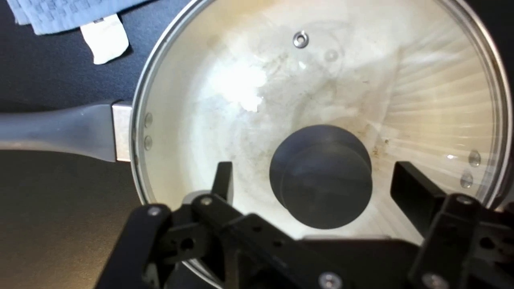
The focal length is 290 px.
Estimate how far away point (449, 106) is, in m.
0.247
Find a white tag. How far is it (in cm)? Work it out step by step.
Location: (105, 41)
Opposite edges: (88, 46), (126, 32)
Size in the image = √((126 − 88)² + (46 − 32)²) = 40 px
True size ≈ 3.6 cm
Depth = focal length × true size / size in the image = 290 × 3.6 / 40 = 26.1 cm
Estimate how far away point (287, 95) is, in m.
0.275
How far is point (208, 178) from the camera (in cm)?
29.9
